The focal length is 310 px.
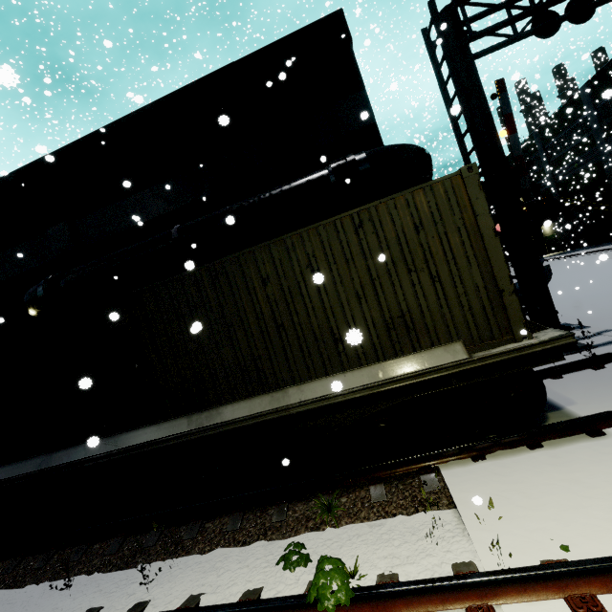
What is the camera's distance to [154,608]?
3.65m

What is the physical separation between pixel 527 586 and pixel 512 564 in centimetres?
31

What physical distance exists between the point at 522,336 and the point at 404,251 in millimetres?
2054

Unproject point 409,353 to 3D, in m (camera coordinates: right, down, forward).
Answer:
(1.61, 0.73, 4.73)

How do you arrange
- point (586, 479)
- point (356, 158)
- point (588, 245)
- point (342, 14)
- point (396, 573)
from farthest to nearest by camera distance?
point (588, 245), point (342, 14), point (356, 158), point (586, 479), point (396, 573)

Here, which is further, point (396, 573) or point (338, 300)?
point (338, 300)

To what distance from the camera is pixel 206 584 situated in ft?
12.4

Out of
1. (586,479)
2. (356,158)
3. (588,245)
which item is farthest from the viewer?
(588,245)

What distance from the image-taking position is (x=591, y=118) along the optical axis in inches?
1134

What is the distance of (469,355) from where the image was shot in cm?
452

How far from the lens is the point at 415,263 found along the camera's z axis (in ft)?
15.3

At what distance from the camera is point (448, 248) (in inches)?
179

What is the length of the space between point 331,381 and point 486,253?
2987 mm

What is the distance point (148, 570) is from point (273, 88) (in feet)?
38.9

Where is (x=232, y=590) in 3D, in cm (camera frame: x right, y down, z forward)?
(-85, 331, 356)

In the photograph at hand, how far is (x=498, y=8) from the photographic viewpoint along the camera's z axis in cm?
712

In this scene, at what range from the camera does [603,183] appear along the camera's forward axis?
98.2 feet

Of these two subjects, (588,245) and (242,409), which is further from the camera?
(588,245)

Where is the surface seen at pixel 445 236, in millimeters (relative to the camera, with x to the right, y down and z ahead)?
(2064, -1028, 4539)

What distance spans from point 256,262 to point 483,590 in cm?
463

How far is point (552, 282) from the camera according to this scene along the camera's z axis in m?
19.5

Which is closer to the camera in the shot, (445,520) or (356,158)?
(445,520)

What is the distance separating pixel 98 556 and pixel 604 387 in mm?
9148
